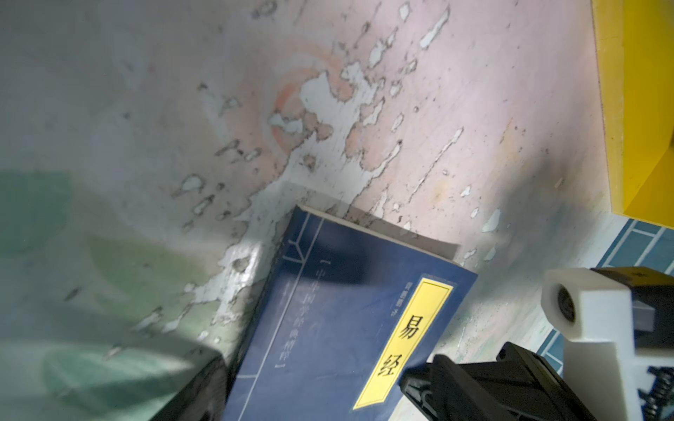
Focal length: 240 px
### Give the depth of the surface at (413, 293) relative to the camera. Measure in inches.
4.7

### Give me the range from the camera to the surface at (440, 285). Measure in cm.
13.0

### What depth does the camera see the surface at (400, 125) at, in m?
0.095

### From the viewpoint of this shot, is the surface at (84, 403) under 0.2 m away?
Yes

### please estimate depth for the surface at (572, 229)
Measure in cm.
29.7

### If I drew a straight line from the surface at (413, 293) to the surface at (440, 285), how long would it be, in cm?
2.1

